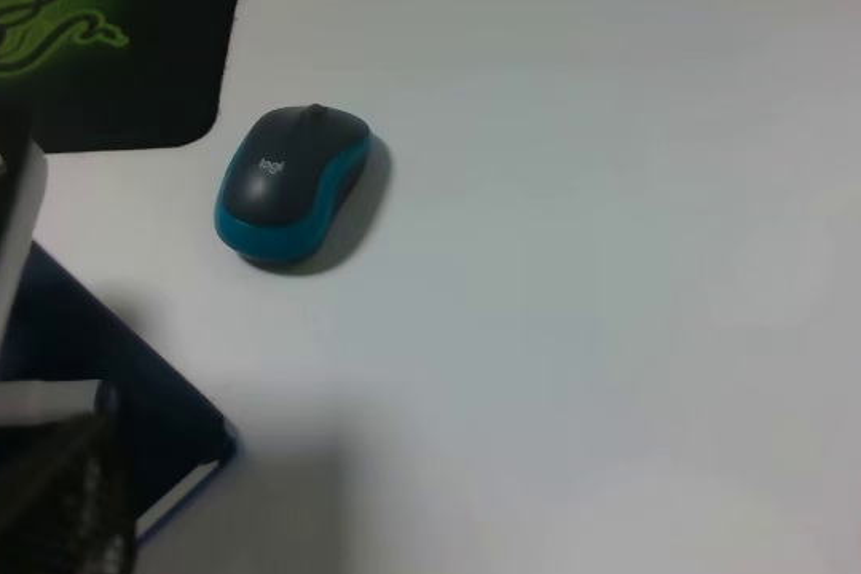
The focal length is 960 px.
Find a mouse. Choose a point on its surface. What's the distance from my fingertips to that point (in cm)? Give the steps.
Where the fingertips would meet: at (499, 480), depth ~ 12.0 cm
Mouse: at (297, 165), depth ~ 43.4 cm
Forward = object depth - fingertip depth = 43.4 - 12.0 = 31.4 cm
Right of the fingertips ~ -7.9 cm
Down from the fingertips ~ -6.2 cm
Distance = sqrt(forward**2 + right**2 + down**2) = sqrt(31.4**2 + (-7.9)**2 + (-6.2)**2) = 33.0 cm
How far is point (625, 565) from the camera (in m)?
0.356
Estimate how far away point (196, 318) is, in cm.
43.3
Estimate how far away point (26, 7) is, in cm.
54.7
